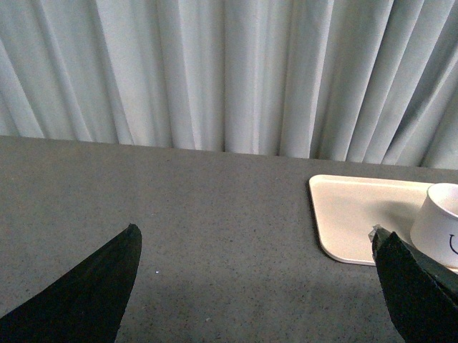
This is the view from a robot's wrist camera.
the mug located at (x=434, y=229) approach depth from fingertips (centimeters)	20.5
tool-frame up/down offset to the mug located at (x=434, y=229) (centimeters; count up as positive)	-17.4
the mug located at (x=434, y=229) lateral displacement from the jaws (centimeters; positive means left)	-25.8
